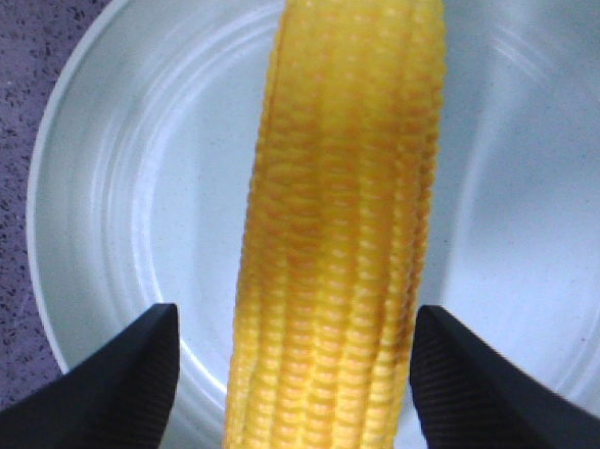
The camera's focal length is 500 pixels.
- Depth-wise, the point at (x=320, y=104) or the point at (x=597, y=372): which comes first?
- The point at (x=320, y=104)
- Looking at this photo, is the point at (x=1, y=436) or the point at (x=477, y=264) farther from where the picture was taken?
- The point at (x=477, y=264)
- Between the point at (x=143, y=301) and the point at (x=360, y=4), which is at greater depth?
- The point at (x=143, y=301)
- Camera-to-point at (x=53, y=229) range?
- 16 cm
